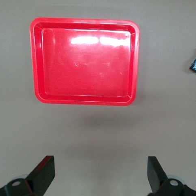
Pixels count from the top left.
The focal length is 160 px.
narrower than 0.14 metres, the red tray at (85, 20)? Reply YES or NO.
NO
